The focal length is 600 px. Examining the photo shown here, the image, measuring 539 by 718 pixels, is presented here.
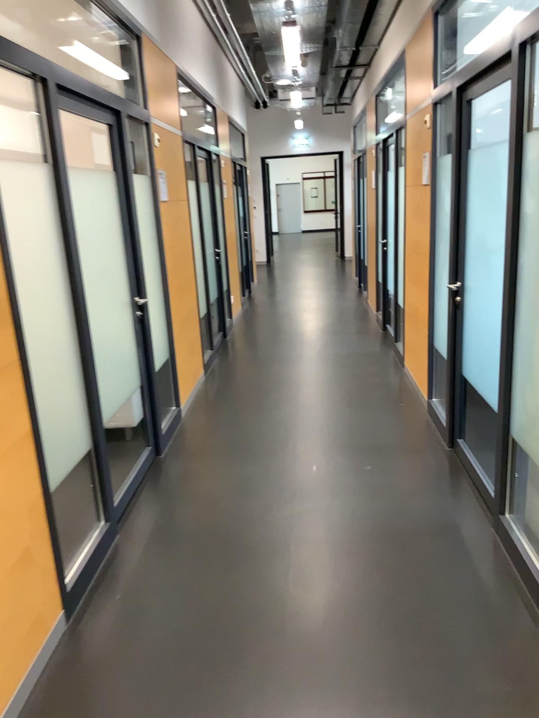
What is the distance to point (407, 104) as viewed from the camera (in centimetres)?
432

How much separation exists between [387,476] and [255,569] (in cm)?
107

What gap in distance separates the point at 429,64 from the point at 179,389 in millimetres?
2864

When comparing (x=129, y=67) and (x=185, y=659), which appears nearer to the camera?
(x=185, y=659)

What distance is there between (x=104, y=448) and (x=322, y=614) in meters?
1.28

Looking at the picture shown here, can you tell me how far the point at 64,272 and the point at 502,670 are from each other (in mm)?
2188

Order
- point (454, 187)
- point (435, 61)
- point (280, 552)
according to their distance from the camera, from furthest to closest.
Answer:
point (435, 61), point (454, 187), point (280, 552)

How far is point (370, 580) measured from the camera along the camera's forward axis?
97.4 inches

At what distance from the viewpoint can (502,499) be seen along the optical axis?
2564 millimetres

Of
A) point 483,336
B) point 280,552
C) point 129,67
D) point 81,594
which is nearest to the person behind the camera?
point 81,594

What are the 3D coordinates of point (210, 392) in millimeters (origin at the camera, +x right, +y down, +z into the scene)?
(-470, 338, 4871)

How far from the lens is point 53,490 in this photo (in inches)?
89.2

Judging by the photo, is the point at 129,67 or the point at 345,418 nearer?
the point at 129,67

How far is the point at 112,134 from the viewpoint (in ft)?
11.0

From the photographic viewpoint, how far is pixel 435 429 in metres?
3.84

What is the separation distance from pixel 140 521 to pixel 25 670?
105 cm

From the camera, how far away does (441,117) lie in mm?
3229

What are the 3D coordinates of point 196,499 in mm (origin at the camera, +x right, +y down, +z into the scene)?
(-386, 797, 3221)

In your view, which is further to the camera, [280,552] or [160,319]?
[160,319]

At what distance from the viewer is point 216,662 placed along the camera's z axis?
2.09m

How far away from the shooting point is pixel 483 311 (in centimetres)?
296

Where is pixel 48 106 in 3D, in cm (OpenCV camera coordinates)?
(-89, -99, 241)

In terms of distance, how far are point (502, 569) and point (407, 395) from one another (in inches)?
84.5
